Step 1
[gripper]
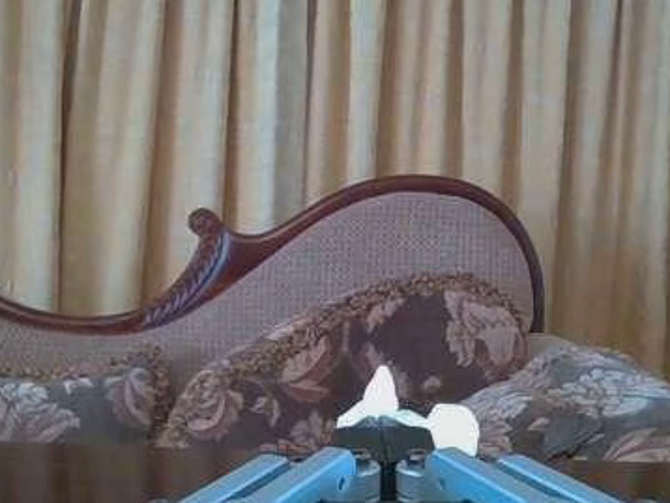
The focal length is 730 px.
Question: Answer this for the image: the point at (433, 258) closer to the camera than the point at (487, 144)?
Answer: Yes.

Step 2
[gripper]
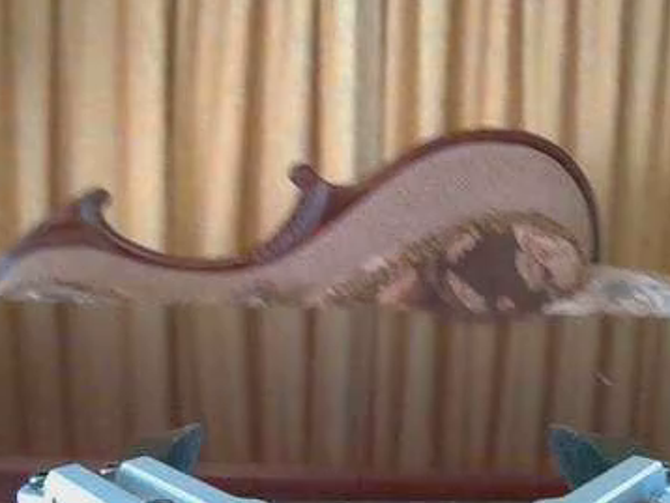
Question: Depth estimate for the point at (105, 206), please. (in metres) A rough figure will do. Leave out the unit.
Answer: 2.0

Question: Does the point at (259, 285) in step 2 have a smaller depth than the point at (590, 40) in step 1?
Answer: Yes.

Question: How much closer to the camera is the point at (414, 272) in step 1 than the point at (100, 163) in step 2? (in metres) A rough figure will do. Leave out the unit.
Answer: 0.9

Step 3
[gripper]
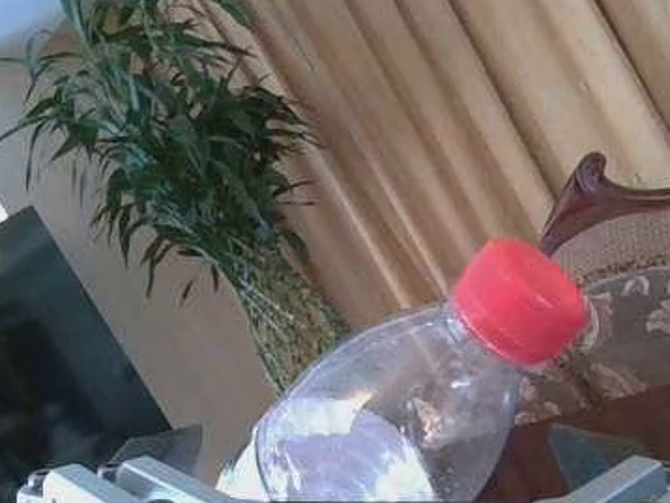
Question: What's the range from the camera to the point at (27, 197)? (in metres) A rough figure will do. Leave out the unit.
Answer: 2.7

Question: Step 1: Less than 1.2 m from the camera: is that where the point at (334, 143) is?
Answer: No.

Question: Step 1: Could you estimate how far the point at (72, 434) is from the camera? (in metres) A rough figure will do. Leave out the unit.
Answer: 1.4

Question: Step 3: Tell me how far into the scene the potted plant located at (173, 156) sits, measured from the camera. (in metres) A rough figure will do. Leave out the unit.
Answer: 2.2

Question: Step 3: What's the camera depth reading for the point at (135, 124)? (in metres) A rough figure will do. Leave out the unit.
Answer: 2.1

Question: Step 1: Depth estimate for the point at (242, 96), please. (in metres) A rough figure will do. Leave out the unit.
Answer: 2.2

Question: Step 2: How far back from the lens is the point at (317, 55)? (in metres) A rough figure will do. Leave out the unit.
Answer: 2.5

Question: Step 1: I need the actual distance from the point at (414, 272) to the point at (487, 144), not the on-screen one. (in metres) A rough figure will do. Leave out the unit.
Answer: 0.8

